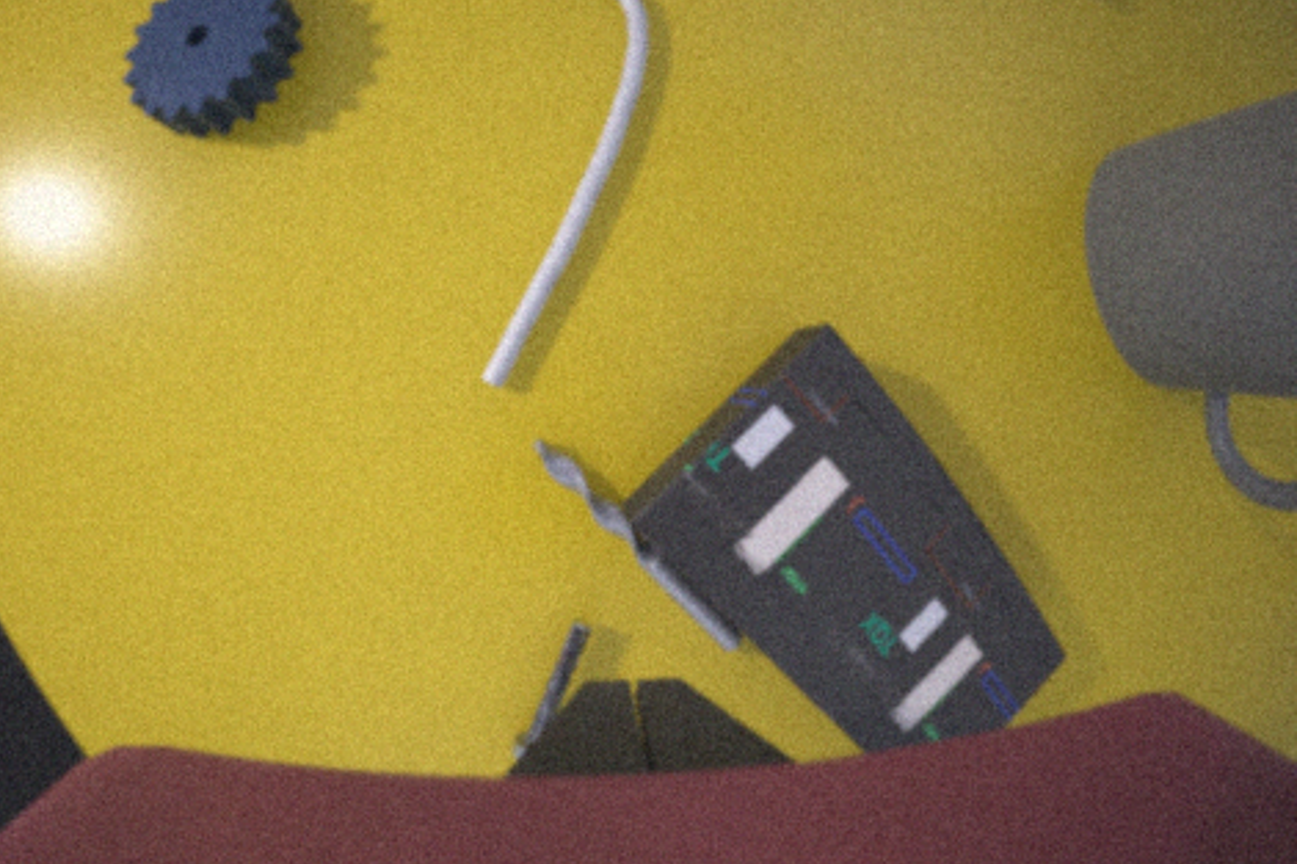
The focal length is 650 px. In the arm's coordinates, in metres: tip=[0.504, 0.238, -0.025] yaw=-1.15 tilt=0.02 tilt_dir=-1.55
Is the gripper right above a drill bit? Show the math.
Drill bit: at (644, 556)
Where the gripper would land: (609, 589)
Offset right in the picture ≈ 0.008 m
Offset up in the picture ≈ 0.011 m
Picture right, in the arm's axes = (cos(yaw), sin(yaw)) = (cos(-1.15), sin(-1.15)) = (0.408, -0.913)
Picture up, in the arm's axes = (-sin(yaw), cos(yaw)) = (0.913, 0.408)
Move = offset right × picture right + offset up × picture up = 0.008 × (0.408, -0.913) + 0.011 × (0.913, 0.408) = (0.013, -0.003) m
New position = tip + move = (0.504, 0.238) + (0.013, -0.003) = (0.517, 0.235) m
Distance to move = √(0.013² + (-0.003)²) = 0.013 m
Lined up (within 0.02 m)? 0.013 < 0.02, so yes
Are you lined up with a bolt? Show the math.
Bolt: at (556, 685)
Where the gripper would land: (609, 589)
Offset right in the picture ≈ -0.015 m
Offset up in the picture ≈ -0.024 m
Picture right, in the arm's axes = (cos(yaw), sin(yaw)) = (cos(-1.15), sin(-1.15)) = (0.408, -0.913)
Picture up, in the arm's axes = (-sin(yaw), cos(yaw)) = (0.913, 0.408)
Move = offset right × picture right + offset up × picture up = -0.015 × (0.408, -0.913) + (-0.024) × (0.913, 0.408) = (-0.028, 0.004) m
New position = tip + move = (0.504, 0.238) + (-0.028, 0.004) = (0.476, 0.242) m
Distance to move = √((-0.028)² + 0.004²) = 0.028 m
Lined up (within 0.02 m)? 0.028 ≥ 0.02, so no
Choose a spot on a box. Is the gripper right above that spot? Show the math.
Box: at (848, 553)
Where the gripper would land: (609, 589)
Offset right in the picture ≈ 0.056 m
Offset up in the picture ≈ 0.014 m
Picture right, in the arm's axes = (cos(yaw), sin(yaw)) = (cos(-1.15), sin(-1.15)) = (0.408, -0.913)
Picture up, in the arm's axes = (-sin(yaw), cos(yaw)) = (0.913, 0.408)
Move = offset right × picture right + offset up × picture up = 0.056 × (0.408, -0.913) + 0.014 × (0.913, 0.408) = (0.036, -0.045) m
New position = tip + move = (0.504, 0.238) + (0.036, -0.045) = (0.540, 0.193) m
Distance to move = √(0.036² + (-0.045)²) = 0.058 m
Lined up (within 0.02 m)? 0.058 ≥ 0.02, so no
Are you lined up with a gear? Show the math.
Gear: at (222, 62)
Where the gripper would land: (609, 589)
Offset right in the picture ≈ -0.102 m
Offset up in the picture ≈ 0.146 m
Picture right, in the arm's axes = (cos(yaw), sin(yaw)) = (cos(-1.15), sin(-1.15)) = (0.408, -0.913)
Picture up, in the arm's axes = (-sin(yaw), cos(yaw)) = (0.913, 0.408)
Move = offset right × picture right + offset up × picture up = -0.102 × (0.408, -0.913) + 0.146 × (0.913, 0.408) = (0.092, 0.153) m
New position = tip + move = (0.504, 0.238) + (0.092, 0.153) = (0.596, 0.391) m
Distance to move = √(0.092² + 0.153²) = 0.179 m
Lined up (within 0.02 m)? 0.179 ≥ 0.02, so no
